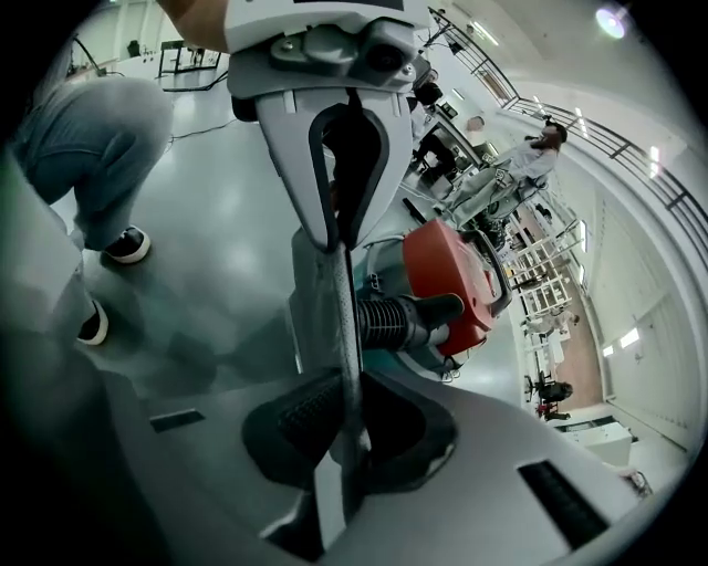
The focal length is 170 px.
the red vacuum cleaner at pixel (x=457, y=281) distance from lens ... 16.4 centimetres
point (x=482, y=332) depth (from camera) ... 17.9 centimetres
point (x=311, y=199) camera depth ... 9.4 centimetres
